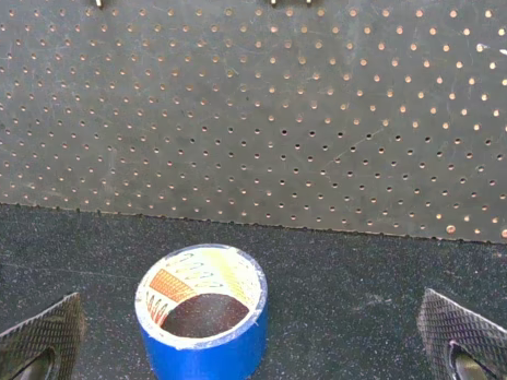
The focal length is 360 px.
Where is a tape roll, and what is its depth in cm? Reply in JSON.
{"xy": [202, 287], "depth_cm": 29.7}
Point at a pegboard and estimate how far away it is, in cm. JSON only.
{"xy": [384, 110], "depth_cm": 31.1}
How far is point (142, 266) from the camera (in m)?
0.330
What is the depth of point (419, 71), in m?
0.293
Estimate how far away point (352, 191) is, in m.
0.349
